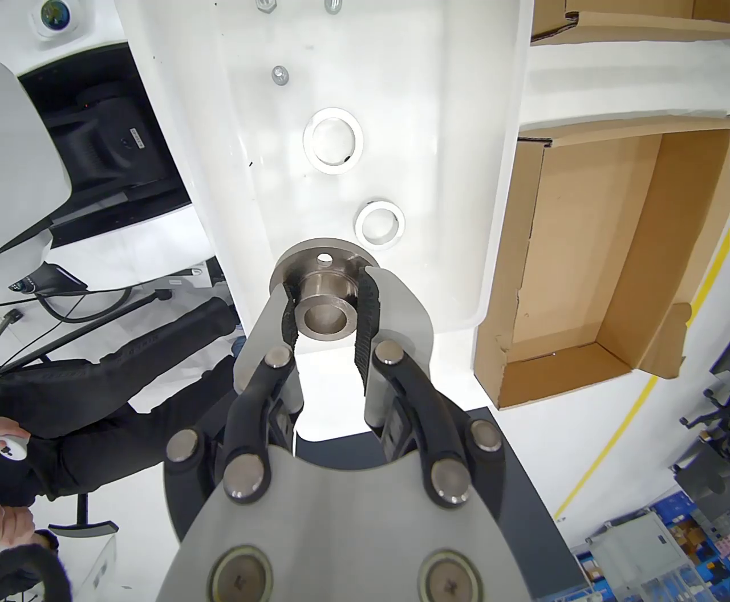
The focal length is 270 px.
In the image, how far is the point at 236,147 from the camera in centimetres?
22.9

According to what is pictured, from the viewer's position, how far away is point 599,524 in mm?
3619

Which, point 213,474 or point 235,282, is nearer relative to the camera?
point 213,474

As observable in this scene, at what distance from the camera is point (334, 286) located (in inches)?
5.06

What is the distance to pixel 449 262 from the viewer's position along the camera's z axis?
310 millimetres

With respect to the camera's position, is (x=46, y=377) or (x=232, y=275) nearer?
(x=232, y=275)

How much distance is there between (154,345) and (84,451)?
35.2 centimetres

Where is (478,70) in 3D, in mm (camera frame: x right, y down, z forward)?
(105, -189, 216)

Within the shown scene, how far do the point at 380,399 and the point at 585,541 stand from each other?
6664 mm

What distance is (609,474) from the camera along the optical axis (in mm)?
2695

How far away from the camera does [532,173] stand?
0.206 metres

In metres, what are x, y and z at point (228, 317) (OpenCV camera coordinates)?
(-0.431, 0.075, 0.947)

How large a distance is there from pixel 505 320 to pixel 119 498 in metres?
2.717

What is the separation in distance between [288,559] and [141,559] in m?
3.996

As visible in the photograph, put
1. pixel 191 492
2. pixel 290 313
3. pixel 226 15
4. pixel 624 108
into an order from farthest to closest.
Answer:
pixel 624 108
pixel 226 15
pixel 290 313
pixel 191 492

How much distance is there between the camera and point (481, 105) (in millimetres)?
231

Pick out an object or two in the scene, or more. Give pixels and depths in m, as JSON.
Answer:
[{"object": "metal flanged bushing", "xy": [324, 317], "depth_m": 0.135}, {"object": "bolt", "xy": [279, 73], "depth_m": 0.203}, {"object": "white table", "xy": [399, 85], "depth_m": 0.217}]

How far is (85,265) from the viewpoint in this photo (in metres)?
0.605
